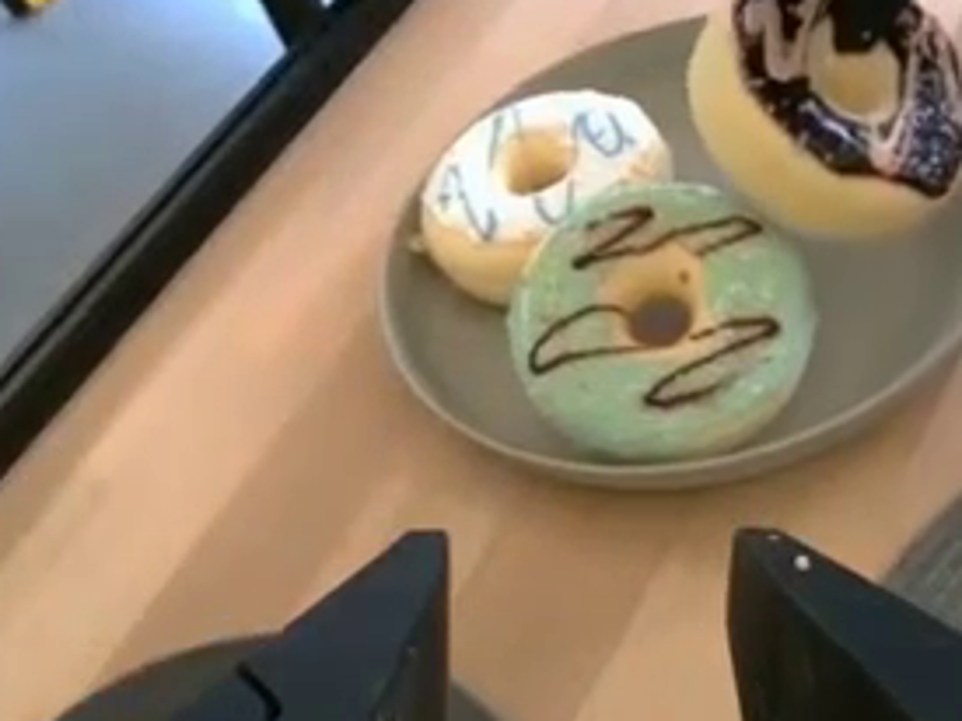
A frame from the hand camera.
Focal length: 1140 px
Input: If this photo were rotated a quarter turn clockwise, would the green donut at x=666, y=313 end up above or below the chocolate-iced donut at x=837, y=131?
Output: Above
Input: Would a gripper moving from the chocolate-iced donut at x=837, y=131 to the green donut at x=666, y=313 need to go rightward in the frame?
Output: No
